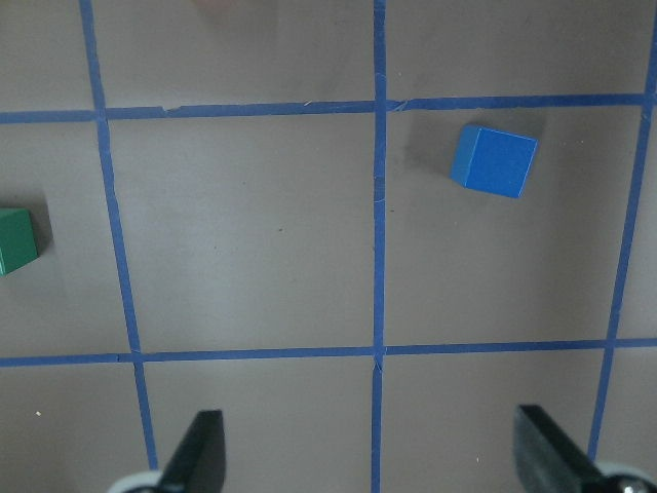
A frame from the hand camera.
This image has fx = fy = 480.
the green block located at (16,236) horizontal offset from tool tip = 12 inches to the left
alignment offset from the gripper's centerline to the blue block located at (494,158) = 5 inches to the right and 4 inches up
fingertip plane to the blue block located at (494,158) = 9 inches
